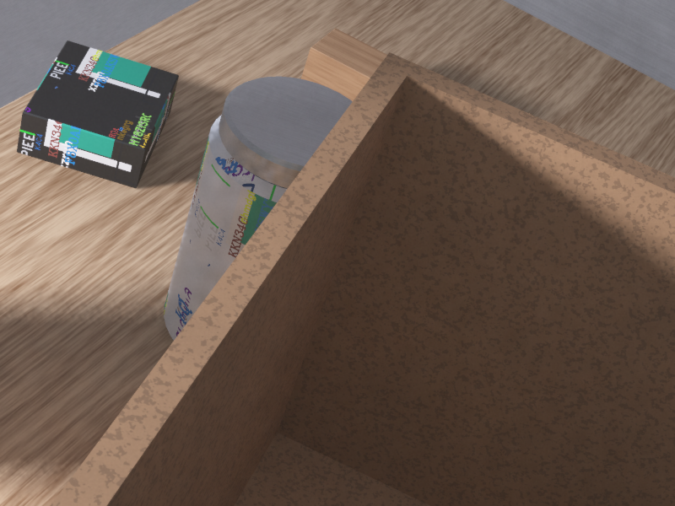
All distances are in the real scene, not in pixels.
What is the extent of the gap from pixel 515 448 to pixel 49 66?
1846 mm

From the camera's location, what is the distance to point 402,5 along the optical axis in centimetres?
104.8

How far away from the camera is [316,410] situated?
0.643 m

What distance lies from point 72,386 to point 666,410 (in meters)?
0.285

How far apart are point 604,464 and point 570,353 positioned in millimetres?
62

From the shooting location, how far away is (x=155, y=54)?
897 mm

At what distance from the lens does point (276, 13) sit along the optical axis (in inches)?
38.73

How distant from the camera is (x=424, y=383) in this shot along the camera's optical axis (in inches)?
24.02

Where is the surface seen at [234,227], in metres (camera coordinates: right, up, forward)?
(-0.049, 0.012, 0.622)

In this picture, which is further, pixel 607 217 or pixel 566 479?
pixel 566 479

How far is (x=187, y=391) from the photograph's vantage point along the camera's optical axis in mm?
367

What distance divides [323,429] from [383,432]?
0.104 ft

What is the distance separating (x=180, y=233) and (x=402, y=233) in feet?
0.743

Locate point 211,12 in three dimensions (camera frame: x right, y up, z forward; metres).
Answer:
(-0.092, 0.175, 0.959)

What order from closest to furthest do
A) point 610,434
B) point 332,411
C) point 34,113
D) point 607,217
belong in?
1. point 607,217
2. point 610,434
3. point 332,411
4. point 34,113

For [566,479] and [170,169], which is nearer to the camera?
[566,479]

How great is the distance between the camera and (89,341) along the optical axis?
67.7cm

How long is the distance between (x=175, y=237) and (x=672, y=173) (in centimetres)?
40.0

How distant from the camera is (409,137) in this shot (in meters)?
0.542

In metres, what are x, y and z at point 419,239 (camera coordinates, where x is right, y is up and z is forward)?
(0.035, 0.006, 0.568)

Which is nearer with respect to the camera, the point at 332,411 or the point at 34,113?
the point at 332,411

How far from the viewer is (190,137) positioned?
83.5 centimetres

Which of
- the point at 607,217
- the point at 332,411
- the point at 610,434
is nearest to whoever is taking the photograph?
the point at 607,217
